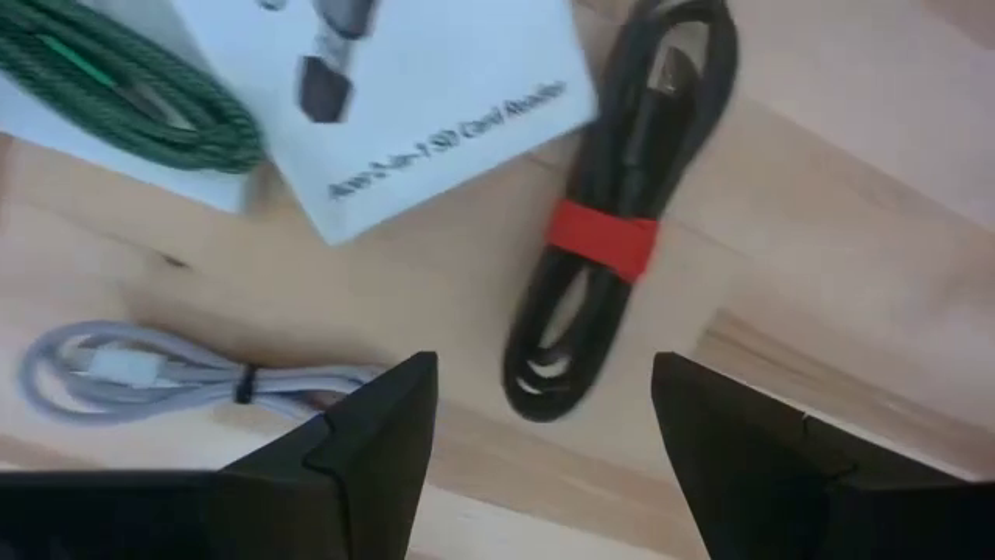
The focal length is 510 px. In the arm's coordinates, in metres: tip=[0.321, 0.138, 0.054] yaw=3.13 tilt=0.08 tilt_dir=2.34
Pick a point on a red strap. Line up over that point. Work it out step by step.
Red strap: at (613, 240)
Going straight down, the gripper lands at: (523, 275)
Gap right in the image ≈ 0.023 m
Gap up in the image ≈ 0.015 m
Image right, in the arm's axes = (cos(yaw), sin(yaw)) = (cos(3.13), sin(3.13)) = (-1.000, 0.012)
Image up, in the arm's axes = (-sin(yaw), cos(yaw)) = (-0.012, -1.000)
Move = gap right × image right + gap up × image up = 0.023 × (-1.000, 0.012) + 0.015 × (-0.012, -1.000) = (-0.023, -0.015) m
New position = tip + move = (0.321, 0.138) + (-0.023, -0.015) = (0.298, 0.123) m
Distance to move = √((-0.023)² + (-0.015)²) = 0.027 m
Lined up before the move (within 0.02 m)? 0.027 ≥ 0.02, so no
